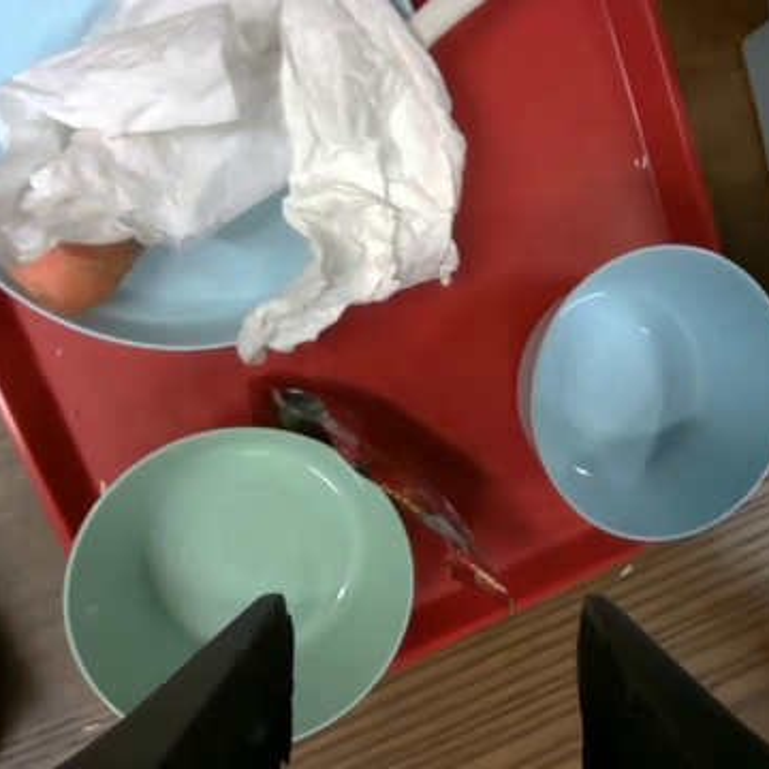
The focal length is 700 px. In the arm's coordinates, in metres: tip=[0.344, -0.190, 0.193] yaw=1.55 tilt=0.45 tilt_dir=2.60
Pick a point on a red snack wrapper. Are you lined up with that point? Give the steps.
Red snack wrapper: at (291, 406)
Where the gripper would land: (338, 449)
Offset right in the picture ≈ -0.015 m
Offset up in the picture ≈ 0.013 m
Picture right, in the arm's axes = (cos(yaw), sin(yaw)) = (cos(1.55), sin(1.55)) = (0.021, 1.000)
Picture up, in the arm's axes = (-sin(yaw), cos(yaw)) = (-1.000, 0.021)
Move = offset right × picture right + offset up × picture up = -0.015 × (0.021, 1.000) + 0.013 × (-1.000, 0.021) = (-0.013, -0.015) m
New position = tip + move = (0.344, -0.190) + (-0.013, -0.015) = (0.331, -0.205) m
Distance to move = √((-0.013)² + (-0.015)²) = 0.01985 m
Lined up (within 0.02 m)? 0.01985 < 0.02, so yes
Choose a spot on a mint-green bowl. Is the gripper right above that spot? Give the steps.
Mint-green bowl: at (242, 515)
Where the gripper would land: (338, 449)
Offset right in the picture ≈ -0.035 m
Offset up in the picture ≈ -0.034 m
Picture right, in the arm's axes = (cos(yaw), sin(yaw)) = (cos(1.55), sin(1.55)) = (0.021, 1.000)
Picture up, in the arm's axes = (-sin(yaw), cos(yaw)) = (-1.000, 0.021)
Move = offset right × picture right + offset up × picture up = -0.035 × (0.021, 1.000) + (-0.034) × (-1.000, 0.021) = (0.033, -0.036) m
New position = tip + move = (0.344, -0.190) + (0.033, -0.036) = (0.377, -0.226) m
Distance to move = √(0.033² + (-0.036)²) = 0.049 m
Lined up (within 0.02 m)? 0.049 ≥ 0.02, so no
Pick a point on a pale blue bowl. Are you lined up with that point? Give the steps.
Pale blue bowl: at (656, 370)
Where the gripper would land: (338, 449)
Offset right in the picture ≈ 0.152 m
Offset up in the picture ≈ 0.025 m
Picture right, in the arm's axes = (cos(yaw), sin(yaw)) = (cos(1.55), sin(1.55)) = (0.021, 1.000)
Picture up, in the arm's axes = (-sin(yaw), cos(yaw)) = (-1.000, 0.021)
Move = offset right × picture right + offset up × picture up = 0.152 × (0.021, 1.000) + 0.025 × (-1.000, 0.021) = (-0.022, 0.153) m
New position = tip + move = (0.344, -0.190) + (-0.022, 0.153) = (0.322, -0.037) m
Distance to move = √((-0.022)² + 0.153²) = 0.155 m
Lined up (within 0.02 m)? 0.155 ≥ 0.02, so no
